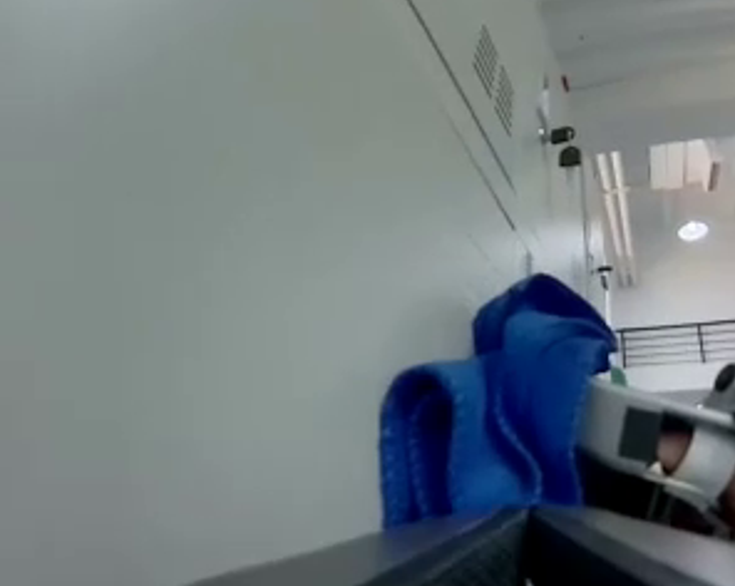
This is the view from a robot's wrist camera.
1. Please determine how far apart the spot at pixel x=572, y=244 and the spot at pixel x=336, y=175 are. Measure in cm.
40.3 cm
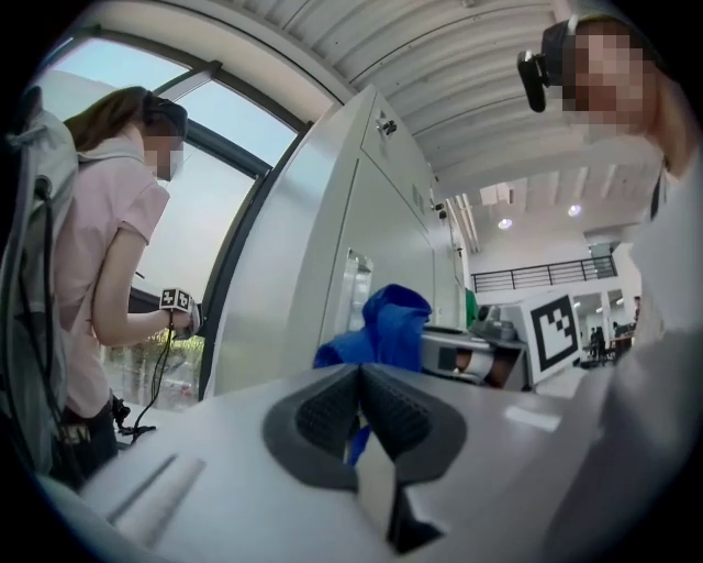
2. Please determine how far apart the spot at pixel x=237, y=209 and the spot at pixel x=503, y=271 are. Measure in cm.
690.2 cm
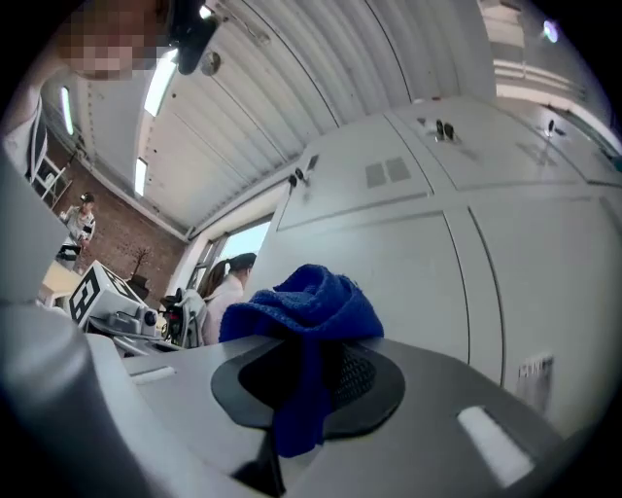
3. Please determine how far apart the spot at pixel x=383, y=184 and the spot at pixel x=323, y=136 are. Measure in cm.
43.3 cm
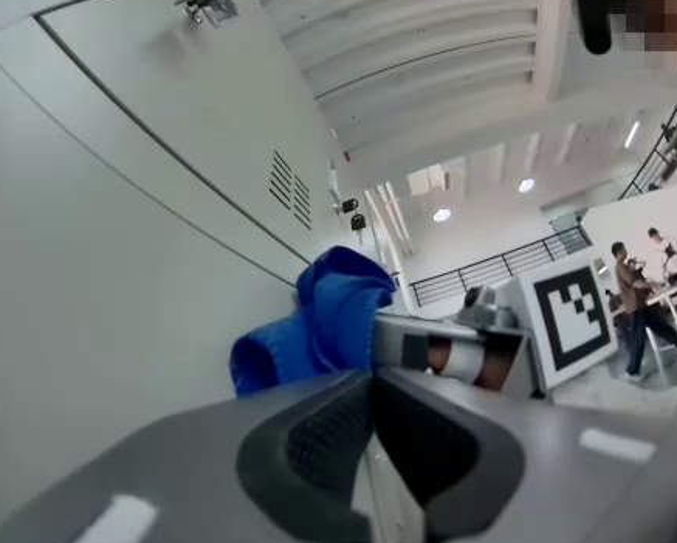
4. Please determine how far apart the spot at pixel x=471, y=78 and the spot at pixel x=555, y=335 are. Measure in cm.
195.3 cm
